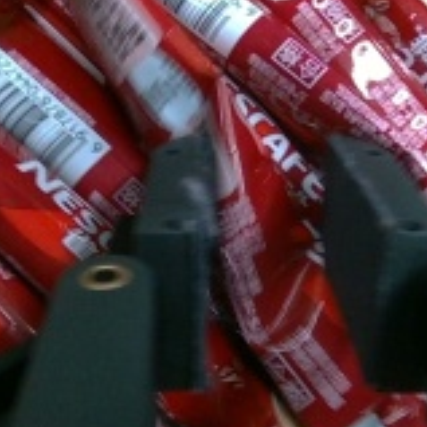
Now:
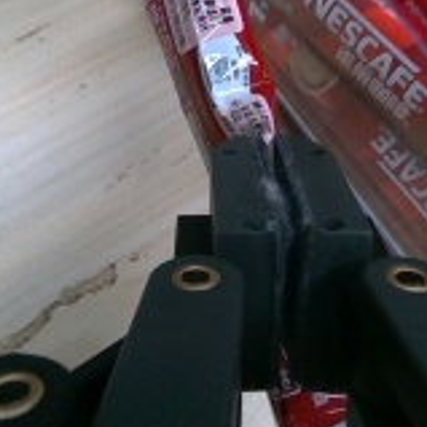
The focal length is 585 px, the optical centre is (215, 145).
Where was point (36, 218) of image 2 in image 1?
out of view
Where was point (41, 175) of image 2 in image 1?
out of view
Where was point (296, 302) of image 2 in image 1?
on the gripper
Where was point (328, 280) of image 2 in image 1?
on the gripper
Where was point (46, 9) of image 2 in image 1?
out of view
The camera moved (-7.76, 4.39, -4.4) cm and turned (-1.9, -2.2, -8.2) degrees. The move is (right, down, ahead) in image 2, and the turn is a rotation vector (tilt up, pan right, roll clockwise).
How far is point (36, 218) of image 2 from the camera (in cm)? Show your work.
Match in image 1: out of view, so can't triangulate
Depth by eye ≈ 16.5 cm
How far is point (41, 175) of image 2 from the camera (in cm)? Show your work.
Match in image 1: out of view, so can't triangulate
Depth by eye ≈ 17.1 cm
